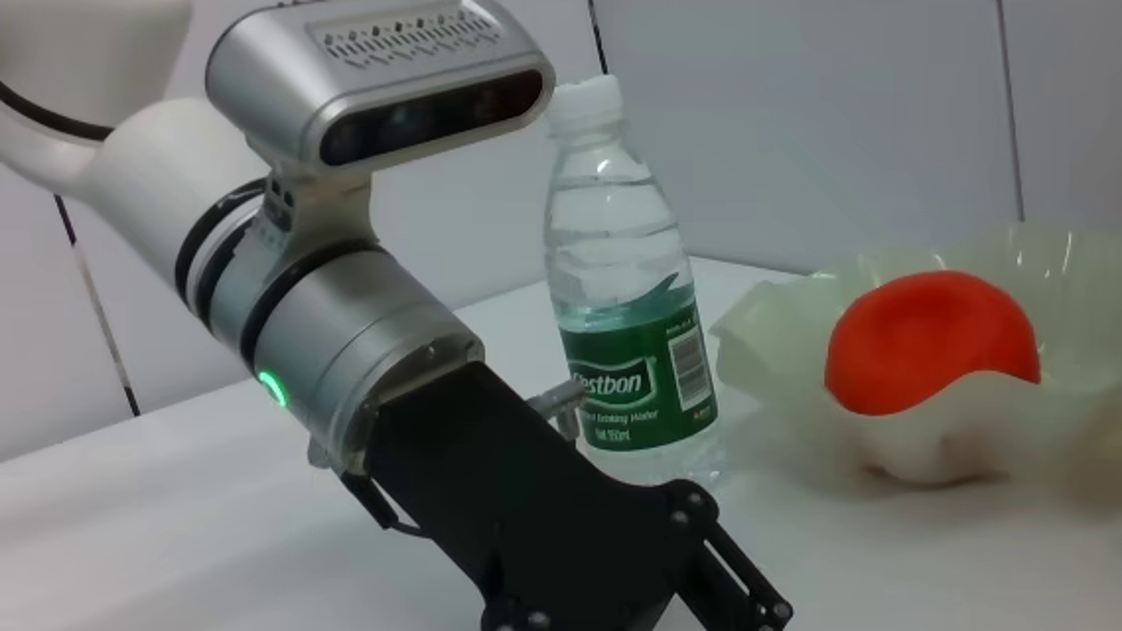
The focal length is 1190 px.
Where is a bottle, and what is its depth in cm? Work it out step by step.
Location: (620, 271)
Edges: (552, 304), (691, 271)
Size in the image = sqrt((691 - 552)^2 + (304 - 271)^2) = 143 px
Real size ≈ 5.9 cm
Distance = focal length * real size / size in the image = 1190 * 5.9 / 143 = 49.1 cm
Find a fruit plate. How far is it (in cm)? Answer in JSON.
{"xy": [1079, 284], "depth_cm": 56.8}
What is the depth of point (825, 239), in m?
0.802
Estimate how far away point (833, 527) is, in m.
0.461
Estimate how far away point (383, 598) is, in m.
0.483
